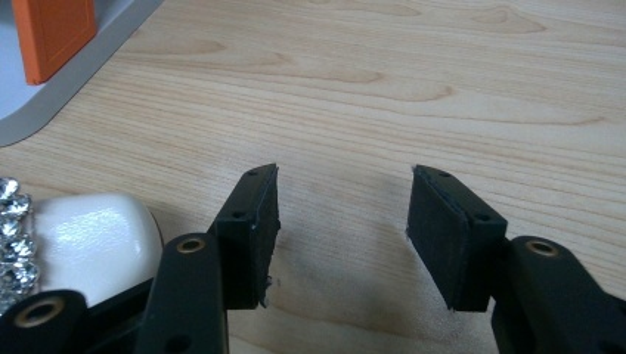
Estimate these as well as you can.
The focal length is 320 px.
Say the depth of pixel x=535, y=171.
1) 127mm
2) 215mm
1)
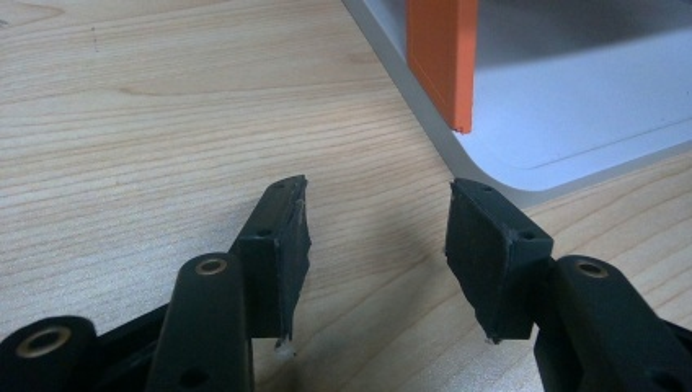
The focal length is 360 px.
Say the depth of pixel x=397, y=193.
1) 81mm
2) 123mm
2)
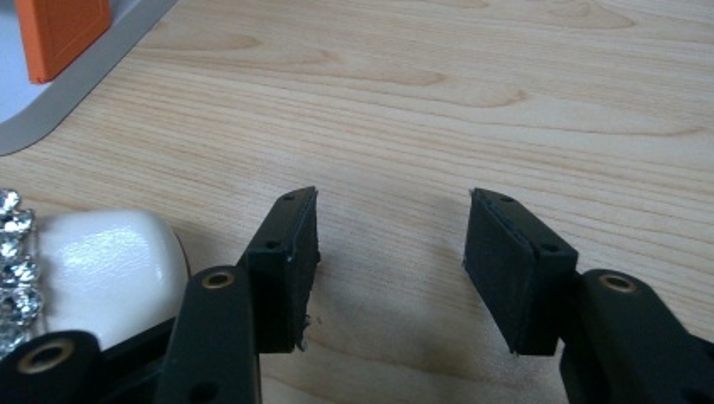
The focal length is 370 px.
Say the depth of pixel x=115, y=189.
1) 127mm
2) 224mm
1)
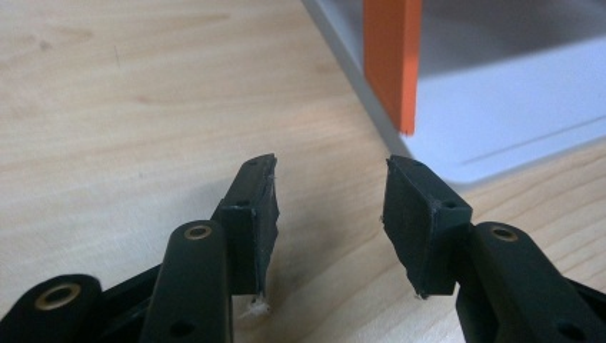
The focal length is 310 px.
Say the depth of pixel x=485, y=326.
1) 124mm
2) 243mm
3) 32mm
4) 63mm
4)
